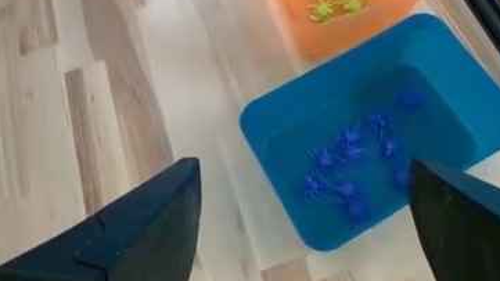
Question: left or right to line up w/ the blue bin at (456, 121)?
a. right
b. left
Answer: a

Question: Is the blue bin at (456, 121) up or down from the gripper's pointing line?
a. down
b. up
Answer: a

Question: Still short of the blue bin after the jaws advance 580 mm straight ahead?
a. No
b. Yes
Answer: a

